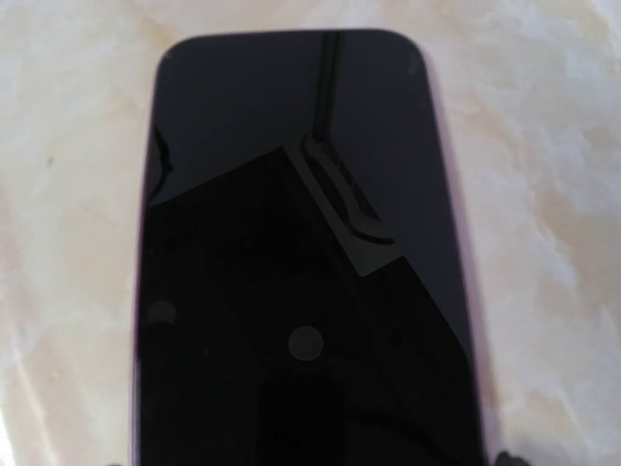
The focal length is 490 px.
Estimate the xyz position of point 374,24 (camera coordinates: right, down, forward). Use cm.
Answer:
(2.0, -6.0, 13.6)

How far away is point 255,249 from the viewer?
10.9 centimetres

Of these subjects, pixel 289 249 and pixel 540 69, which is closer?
pixel 289 249

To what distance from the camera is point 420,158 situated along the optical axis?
0.118m

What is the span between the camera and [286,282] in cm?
10.6

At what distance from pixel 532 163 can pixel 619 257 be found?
0.032 metres

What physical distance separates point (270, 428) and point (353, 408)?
0.056 feet

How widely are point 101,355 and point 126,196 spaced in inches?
1.55

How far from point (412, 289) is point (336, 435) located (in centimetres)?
3.5

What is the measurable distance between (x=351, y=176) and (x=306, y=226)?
0.055 ft

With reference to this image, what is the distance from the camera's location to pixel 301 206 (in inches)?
4.44

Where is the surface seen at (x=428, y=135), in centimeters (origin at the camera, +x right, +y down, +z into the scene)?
(3.1, -2.5, 12.1)

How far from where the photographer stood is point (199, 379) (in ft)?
0.322

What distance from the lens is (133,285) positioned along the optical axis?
0.367ft

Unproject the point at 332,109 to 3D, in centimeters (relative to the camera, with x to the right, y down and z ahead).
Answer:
(0.7, -3.1, 12.3)

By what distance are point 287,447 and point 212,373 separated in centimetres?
2.1

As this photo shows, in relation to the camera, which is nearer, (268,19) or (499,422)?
(499,422)

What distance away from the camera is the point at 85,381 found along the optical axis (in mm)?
104

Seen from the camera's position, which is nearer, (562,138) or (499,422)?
(499,422)

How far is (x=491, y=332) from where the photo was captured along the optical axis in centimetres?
10.6

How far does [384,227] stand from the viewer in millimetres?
111
